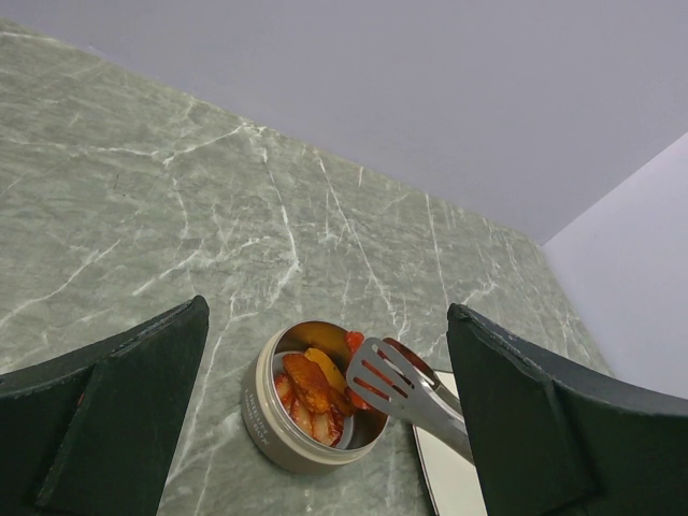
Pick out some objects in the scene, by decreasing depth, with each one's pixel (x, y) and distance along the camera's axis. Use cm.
1. white cutting board: [454, 487]; 37.6 cm
2. cooked chicken piece: [342, 403]; 35.7 cm
3. cooked chicken piece: [285, 391]; 32.8 cm
4. cooked chicken piece: [310, 383]; 32.1 cm
5. cooked chicken piece: [298, 412]; 31.6 cm
6. cooked chicken piece: [326, 431]; 31.5 cm
7. round metal food container: [267, 420]; 29.3 cm

